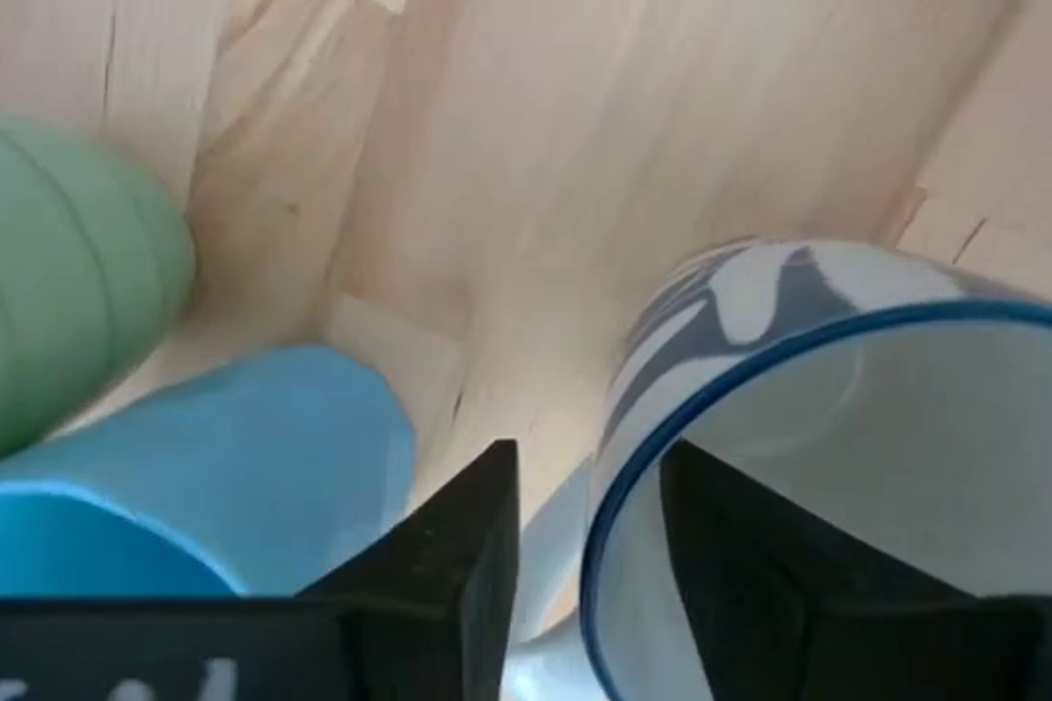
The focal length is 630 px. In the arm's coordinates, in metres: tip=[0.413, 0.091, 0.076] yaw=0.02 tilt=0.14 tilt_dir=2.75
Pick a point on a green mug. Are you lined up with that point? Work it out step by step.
Green mug: pixel (55, 240)
Going straight down, the gripper lands at: (599, 463)
Error right in the picture ~ -0.115 m
Error up in the picture ~ 0.034 m
Picture right, in the arm's axes = (cos(yaw), sin(yaw)) = (cos(0.02), sin(0.02)) = (1.000, 0.020)
Picture up, in the arm's axes = (-sin(yaw), cos(yaw)) = (-0.020, 1.000)
Move = error right * picture right + error up * picture up = -0.115 * (1.000, 0.020) + 0.034 * (-0.020, 1.000) = (-0.116, 0.032) m
Target = tip + move = (0.413, 0.091) + (-0.116, 0.032) = (0.297, 0.123) m
Distance to move = sqrt((-0.116)**2 + 0.032**2) = 0.120 m
Lined up (within 0.02 m)? 0.120 >= 0.02, so no
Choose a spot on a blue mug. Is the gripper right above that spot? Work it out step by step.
Blue mug: pixel (219, 493)
Going straight down, the gripper lands at: (599, 463)
Error right in the picture ~ -0.070 m
Error up in the picture ~ -0.010 m
Picture right, in the arm's axes = (cos(yaw), sin(yaw)) = (cos(0.02), sin(0.02)) = (1.000, 0.020)
Picture up, in the arm's axes = (-sin(yaw), cos(yaw)) = (-0.020, 1.000)
Move = error right * picture right + error up * picture up = -0.070 * (1.000, 0.020) + (-0.010) * (-0.020, 1.000) = (-0.070, -0.011) m
Target = tip + move = (0.413, 0.091) + (-0.070, -0.011) = (0.343, 0.080) m
Distance to move = sqrt((-0.070)**2 + (-0.011)**2) = 0.071 m
Lined up (within 0.02 m)? 0.071 >= 0.02, so no
